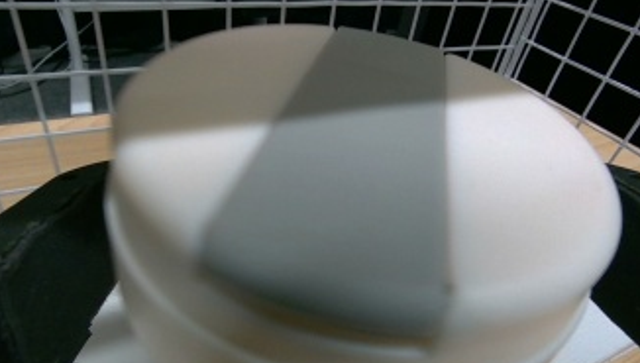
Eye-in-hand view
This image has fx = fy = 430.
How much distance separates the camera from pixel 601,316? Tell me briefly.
Pixel 601,316 sits about 195 mm away.
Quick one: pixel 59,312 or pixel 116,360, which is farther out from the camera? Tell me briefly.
The more distant is pixel 116,360.
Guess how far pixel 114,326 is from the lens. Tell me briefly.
Maybe 156 mm.
